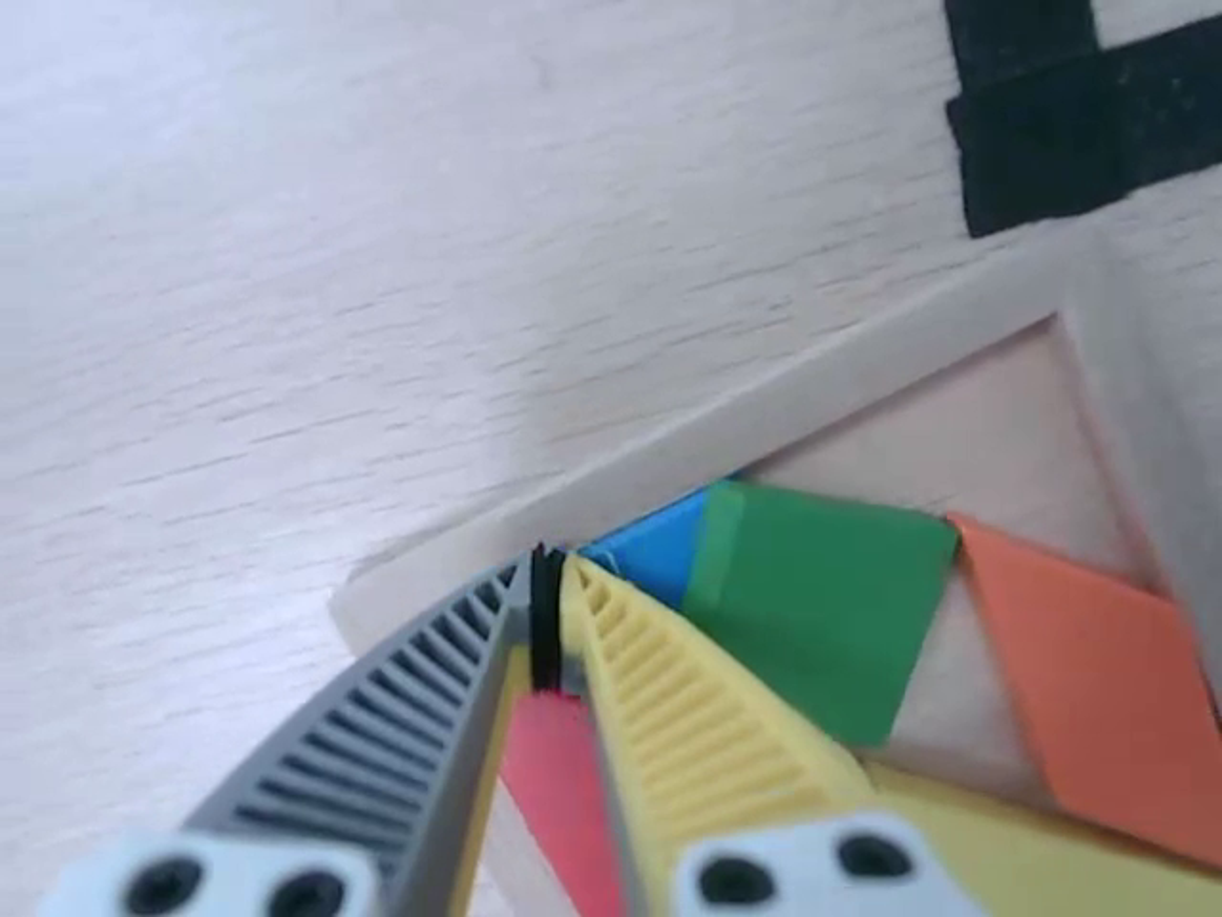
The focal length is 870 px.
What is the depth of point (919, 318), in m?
0.123
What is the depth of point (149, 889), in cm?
7.1
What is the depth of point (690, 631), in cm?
10.7
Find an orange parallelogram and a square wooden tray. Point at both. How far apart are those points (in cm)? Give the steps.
Orange parallelogram: pixel (1087, 686), depth ~ 13.0 cm
Square wooden tray: pixel (764, 411), depth ~ 12.6 cm
Difference in the image plane ~ 6.3 cm
Depth difference = 13.0 - 12.6 = 0.4 cm
Total distance = sqrt(difference in the image plane**2 + depth difference**2) = sqrt(6.3**2 + 0.4**2) = 6.3 cm
